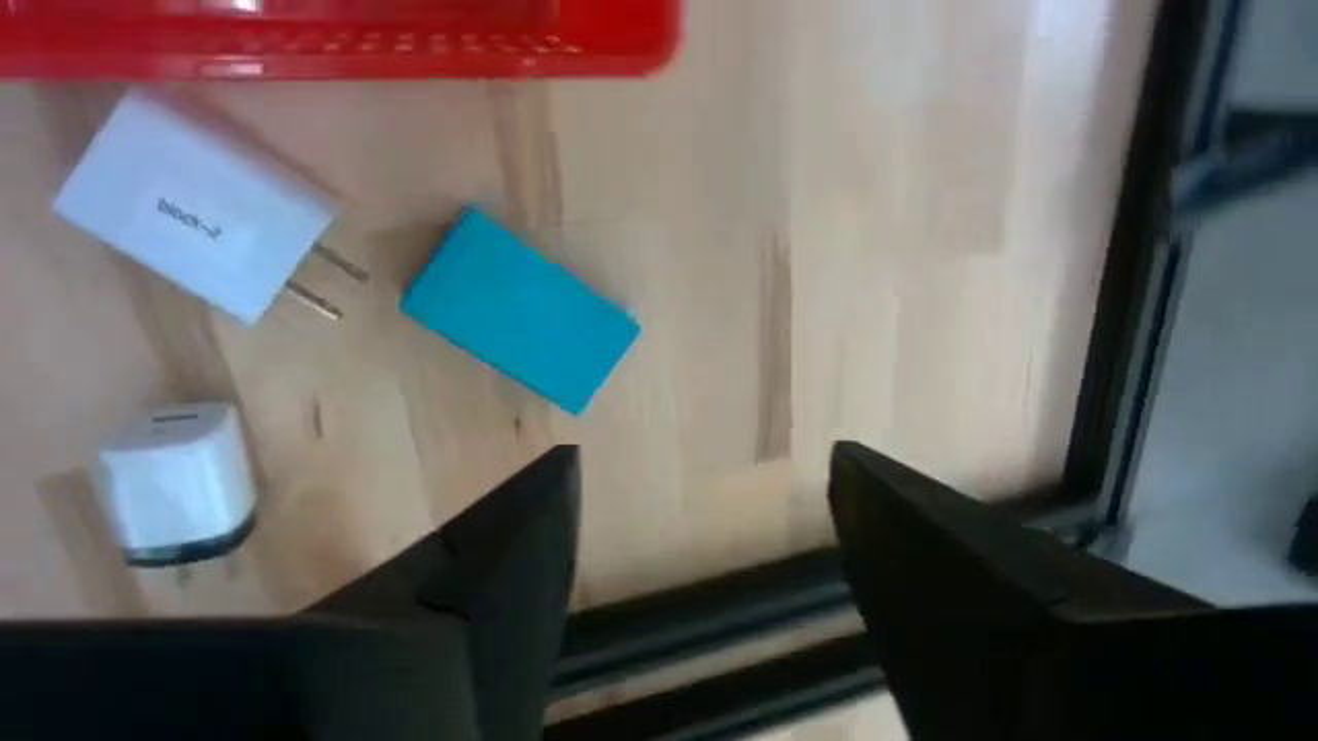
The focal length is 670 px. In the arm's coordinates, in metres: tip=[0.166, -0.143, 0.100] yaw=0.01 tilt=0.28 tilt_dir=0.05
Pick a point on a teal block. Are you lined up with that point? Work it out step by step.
Teal block: at (522, 309)
Where the gripper would land: (598, 312)
Offset right in the picture ~ -0.022 m
Offset up in the picture ~ 0.002 m
Picture right, in the arm's axes = (cos(yaw), sin(yaw)) = (cos(0.01), sin(0.01)) = (1.000, 0.010)
Picture up, in the arm's axes = (-sin(yaw), cos(yaw)) = (-0.010, 1.000)
Move = offset right * picture right + offset up * picture up = -0.022 * (1.000, 0.010) + 0.002 * (-0.010, 1.000) = (-0.022, 0.002) m
Target = tip + move = (0.166, -0.143) + (-0.022, 0.002) = (0.144, -0.141) m
Length of the move = sqrt((-0.022)**2 + 0.002**2) = 0.022 m
Lined up (within 0.02 m)? 0.022 >= 0.02, so no
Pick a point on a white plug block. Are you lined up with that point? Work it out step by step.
White plug block: at (194, 206)
Where the gripper would land: (598, 312)
Offset right in the picture ~ -0.097 m
Offset up in the picture ~ 0.036 m
Picture right, in the arm's axes = (cos(yaw), sin(yaw)) = (cos(0.01), sin(0.01)) = (1.000, 0.010)
Picture up, in the arm's axes = (-sin(yaw), cos(yaw)) = (-0.010, 1.000)
Move = offset right * picture right + offset up * picture up = -0.097 * (1.000, 0.010) + 0.036 * (-0.010, 1.000) = (-0.097, 0.035) m
Target = tip + move = (0.166, -0.143) + (-0.097, 0.035) = (0.069, -0.108) m
Length of the move = sqrt((-0.097)**2 + 0.035**2) = 0.103 m
Lined up (within 0.02 m)? 0.103 >= 0.02, so no
